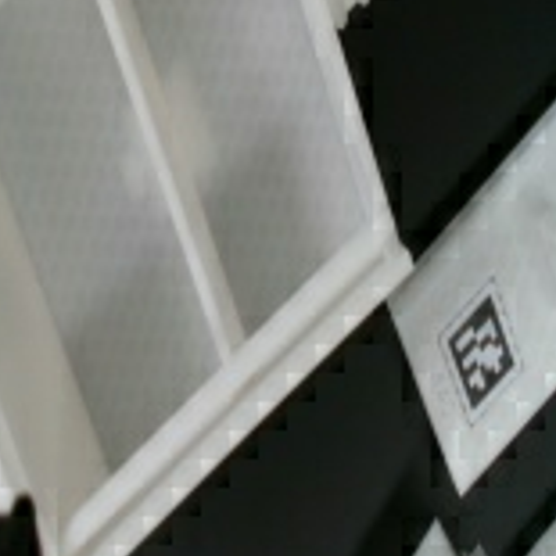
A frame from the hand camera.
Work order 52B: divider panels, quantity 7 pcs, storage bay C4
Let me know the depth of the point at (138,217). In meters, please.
0.230 m
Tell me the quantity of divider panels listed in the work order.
7 pcs
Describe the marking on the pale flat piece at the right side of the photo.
It has a black and white, blocky marker pattern inside a thin dark outline.
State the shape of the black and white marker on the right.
Square, seen at an angle
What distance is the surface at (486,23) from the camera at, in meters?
0.228 m
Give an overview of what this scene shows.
A white, open, box-like object with a divider inside takes up the left side, resting on a dark surface. To its right is a pale flat piece with a black and white marker on it, and bits of other pale pieces show at the bottom right edge. The image is somewhat blurry.
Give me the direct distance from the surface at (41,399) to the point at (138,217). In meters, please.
0.053 m
